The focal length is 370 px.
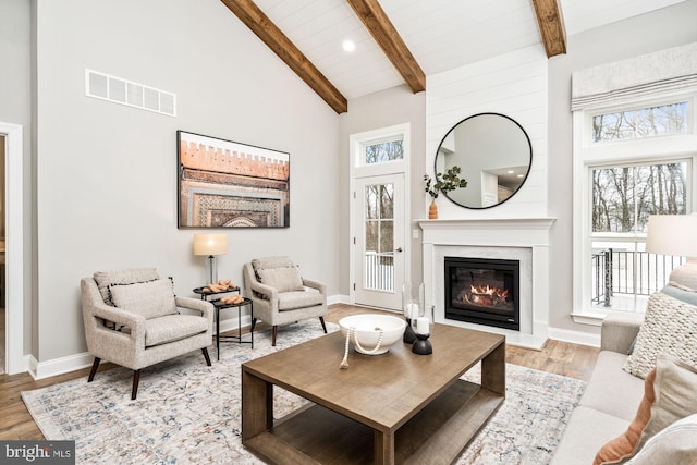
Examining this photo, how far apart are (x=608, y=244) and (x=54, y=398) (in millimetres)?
4790

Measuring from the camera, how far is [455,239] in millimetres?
4406

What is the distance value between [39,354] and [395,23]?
448 centimetres

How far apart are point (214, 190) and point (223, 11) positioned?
6.63 feet

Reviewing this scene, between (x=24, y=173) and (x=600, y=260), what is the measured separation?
17.1ft

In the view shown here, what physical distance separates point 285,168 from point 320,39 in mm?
1609

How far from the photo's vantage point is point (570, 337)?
147 inches

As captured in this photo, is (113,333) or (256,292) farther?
(256,292)

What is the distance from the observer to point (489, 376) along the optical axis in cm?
247

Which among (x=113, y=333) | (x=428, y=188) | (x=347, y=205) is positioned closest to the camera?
(x=113, y=333)

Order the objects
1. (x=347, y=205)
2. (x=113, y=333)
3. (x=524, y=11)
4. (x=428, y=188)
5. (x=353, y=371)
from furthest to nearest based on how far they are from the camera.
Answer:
(x=347, y=205)
(x=428, y=188)
(x=524, y=11)
(x=113, y=333)
(x=353, y=371)

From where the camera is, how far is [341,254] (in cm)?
556

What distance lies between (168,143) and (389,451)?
3406 millimetres

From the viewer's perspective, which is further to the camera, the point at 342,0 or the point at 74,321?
the point at 342,0

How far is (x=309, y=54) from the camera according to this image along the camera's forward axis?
482 cm

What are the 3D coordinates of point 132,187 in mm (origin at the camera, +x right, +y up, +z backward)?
(-1968, 406, -3369)

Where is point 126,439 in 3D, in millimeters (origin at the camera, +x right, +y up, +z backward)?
(-1211, -1131, -2023)

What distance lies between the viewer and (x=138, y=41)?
135 inches

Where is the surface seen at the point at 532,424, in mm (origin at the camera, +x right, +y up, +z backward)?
(1066, -1114, -2150)

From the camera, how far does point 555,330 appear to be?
3811 millimetres

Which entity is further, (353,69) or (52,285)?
(353,69)

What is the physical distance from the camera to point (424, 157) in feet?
15.5

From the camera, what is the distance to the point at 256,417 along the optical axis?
1.96 metres
